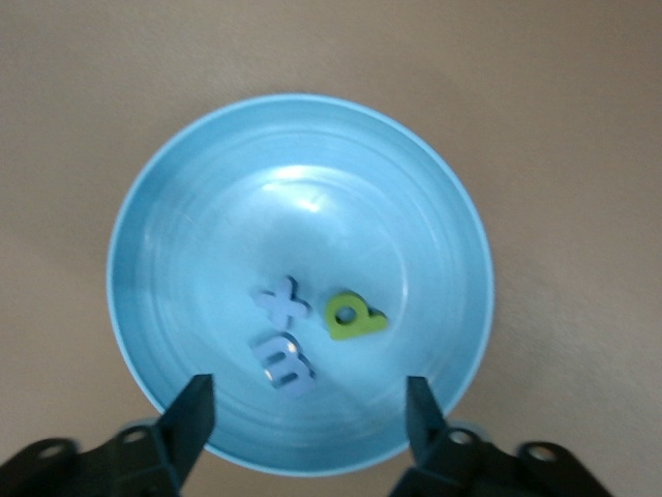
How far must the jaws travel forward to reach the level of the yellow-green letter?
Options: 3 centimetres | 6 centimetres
6 centimetres
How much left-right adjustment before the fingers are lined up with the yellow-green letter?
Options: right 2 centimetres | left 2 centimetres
right 2 centimetres
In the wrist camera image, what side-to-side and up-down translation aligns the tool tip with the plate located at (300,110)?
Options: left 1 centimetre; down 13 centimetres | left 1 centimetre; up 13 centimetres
left 1 centimetre; up 13 centimetres
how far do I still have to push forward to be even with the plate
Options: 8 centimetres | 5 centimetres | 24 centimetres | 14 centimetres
5 centimetres
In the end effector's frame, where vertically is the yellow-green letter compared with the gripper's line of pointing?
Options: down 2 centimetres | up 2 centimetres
up 2 centimetres
